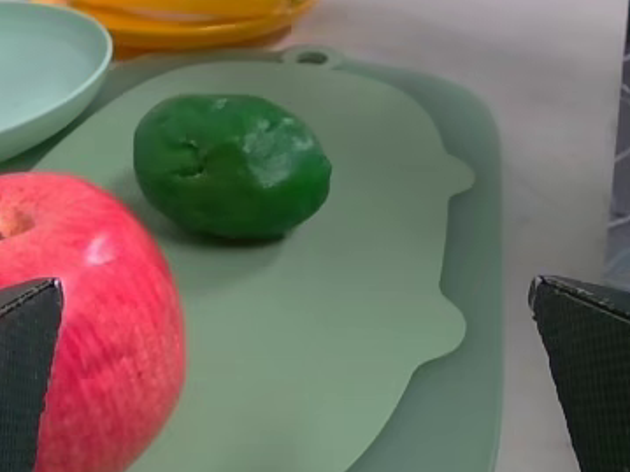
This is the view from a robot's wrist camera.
If the camera image is displayed rotated a half-turn, which side, right or left, would the green fruit near (x=232, y=167) be on relative to the apple?
left
Which way, left or right in the image, would the green fruit near (x=232, y=167) be shoved if the apple were pushed straight into it?
right
If the apple is ranked as less distant from the camera than the green fruit near (x=232, y=167), is that ranking wrong or correct?
correct
For the apple and the green fruit near (x=232, y=167) to be equally far from the camera by moving only the green fruit near (x=232, y=167), should the green fruit near (x=232, y=167) go toward the camera or away from the camera?
toward the camera
